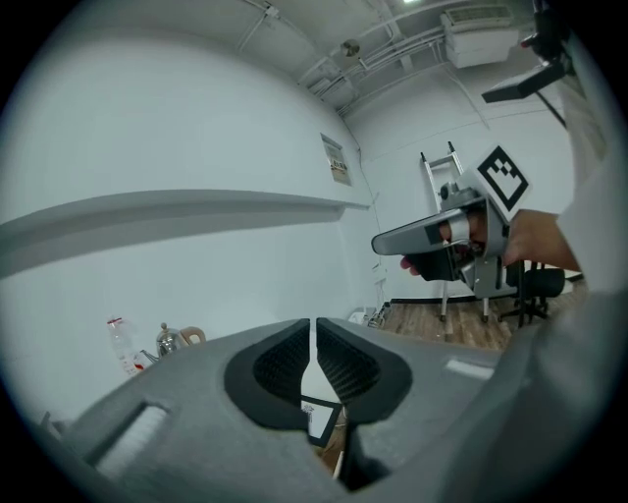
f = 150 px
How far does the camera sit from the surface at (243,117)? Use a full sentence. The surface at (243,117) has a depth from the camera of 63.0cm.
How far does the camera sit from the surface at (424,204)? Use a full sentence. The surface at (424,204) has a depth from the camera of 147.7cm.
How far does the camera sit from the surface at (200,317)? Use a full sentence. The surface at (200,317) has a depth from the camera of 51.9cm.
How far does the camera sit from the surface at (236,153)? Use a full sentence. The surface at (236,153) has a depth from the camera of 59.4cm.
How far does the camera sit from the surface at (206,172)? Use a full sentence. The surface at (206,172) has a depth from the camera of 48.4cm.
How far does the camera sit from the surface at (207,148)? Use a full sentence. The surface at (207,148) has a depth from the camera of 48.6cm.
